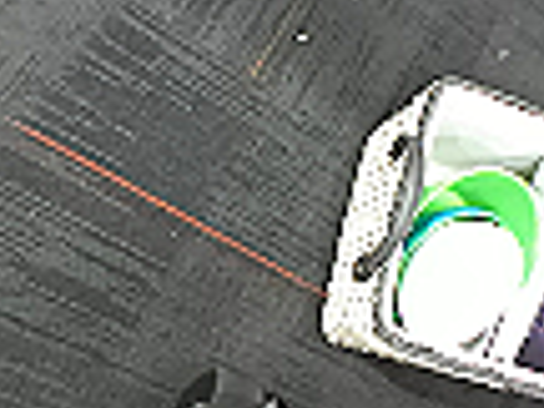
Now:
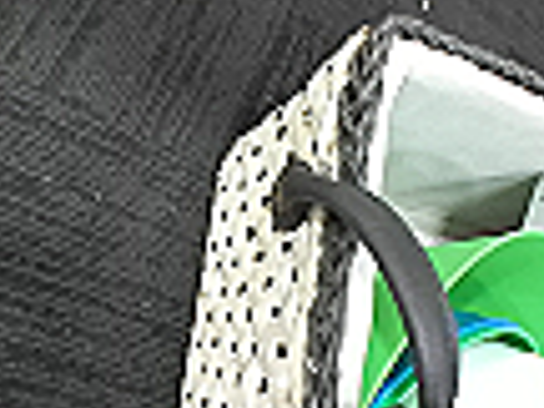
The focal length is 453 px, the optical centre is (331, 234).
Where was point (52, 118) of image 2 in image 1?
[295, 121]
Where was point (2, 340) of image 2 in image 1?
[271, 214]
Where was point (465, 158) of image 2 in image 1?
[498, 148]
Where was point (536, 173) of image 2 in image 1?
[539, 156]
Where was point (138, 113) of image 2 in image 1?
[330, 118]
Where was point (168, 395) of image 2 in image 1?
[333, 255]
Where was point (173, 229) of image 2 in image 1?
[342, 177]
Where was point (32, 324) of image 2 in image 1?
[282, 210]
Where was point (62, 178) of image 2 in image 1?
[297, 148]
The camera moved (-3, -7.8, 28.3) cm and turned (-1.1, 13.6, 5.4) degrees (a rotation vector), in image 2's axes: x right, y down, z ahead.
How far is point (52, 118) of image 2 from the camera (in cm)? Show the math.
In image 1: (295, 121)
Lens distortion: small
With the camera's turn undone = (295, 121) rotated by (1.1, -13.6, -5.4) degrees = (170, 115)
Disparity in x = 170 − 52 = 118 px
Pixels from centre = 170 − 331 = -161 px
Depth = (focal length × move right − pixels from centre × move ahead) / disparity = (453 × (-3) − (-161) × 28.3) / 118 = (-1359 − (-4556.3)) / 118 = 3197.3 / 118 = 27.1 cm
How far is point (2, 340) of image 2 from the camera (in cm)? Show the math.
In image 1: (271, 214)
Lens distortion: small
With the camera's turn undone = (271, 214) rotated by (1.1, -13.6, -5.4) degrees = (154, 215)
Disparity in x = 154 − 2 = 152 px
Pixels from centre = 154 − 331 = -177 px
Depth = (focal length × move right − pixels from centre × move ahead) / disparity = (453 × (-3) − (-177) × 28.3) / 152 = (-1359 − (-5009.1)) / 152 = 3650.1 / 152 = 24.0 cm
